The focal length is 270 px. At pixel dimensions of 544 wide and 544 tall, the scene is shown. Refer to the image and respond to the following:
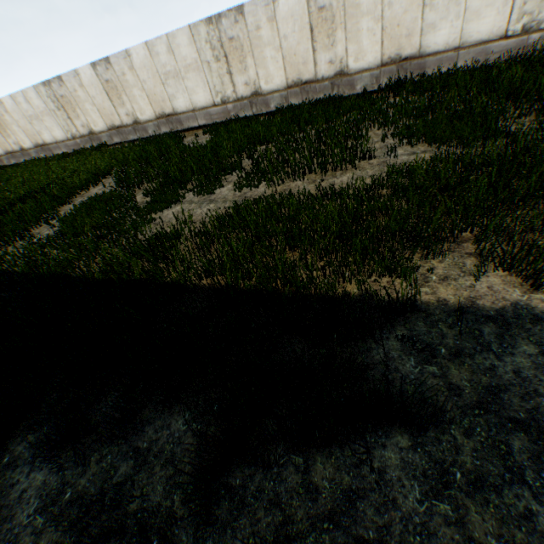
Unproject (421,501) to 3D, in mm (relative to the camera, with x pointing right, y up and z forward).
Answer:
(1005, -1549, 1833)

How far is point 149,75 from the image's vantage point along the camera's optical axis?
1298 cm

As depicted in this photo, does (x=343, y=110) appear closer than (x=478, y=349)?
No

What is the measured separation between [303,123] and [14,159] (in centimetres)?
2329

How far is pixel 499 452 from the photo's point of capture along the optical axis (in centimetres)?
193

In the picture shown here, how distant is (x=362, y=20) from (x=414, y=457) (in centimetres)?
1270

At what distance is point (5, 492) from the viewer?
2.53 metres

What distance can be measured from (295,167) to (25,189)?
10.9m

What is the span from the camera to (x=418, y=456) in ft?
6.61

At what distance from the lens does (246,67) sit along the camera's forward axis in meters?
11.5

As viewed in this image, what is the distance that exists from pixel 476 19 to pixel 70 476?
14.3m

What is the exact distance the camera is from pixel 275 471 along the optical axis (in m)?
2.16

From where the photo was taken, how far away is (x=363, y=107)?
8617mm

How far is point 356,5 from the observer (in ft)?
30.3

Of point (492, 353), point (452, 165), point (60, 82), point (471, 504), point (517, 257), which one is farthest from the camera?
point (60, 82)

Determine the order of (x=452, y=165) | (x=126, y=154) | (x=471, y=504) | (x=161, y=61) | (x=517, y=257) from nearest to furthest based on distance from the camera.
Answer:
1. (x=471, y=504)
2. (x=517, y=257)
3. (x=452, y=165)
4. (x=126, y=154)
5. (x=161, y=61)

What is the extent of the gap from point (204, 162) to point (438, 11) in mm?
8955

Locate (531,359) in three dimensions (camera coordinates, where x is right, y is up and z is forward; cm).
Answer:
(222, -75, 233)

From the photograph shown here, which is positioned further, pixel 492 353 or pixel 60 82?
pixel 60 82

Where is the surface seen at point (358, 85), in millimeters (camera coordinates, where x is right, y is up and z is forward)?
(3383, 7315, 10664)

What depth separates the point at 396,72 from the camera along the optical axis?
33.0 ft

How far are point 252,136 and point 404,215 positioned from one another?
723 cm

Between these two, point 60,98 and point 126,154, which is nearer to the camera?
point 126,154
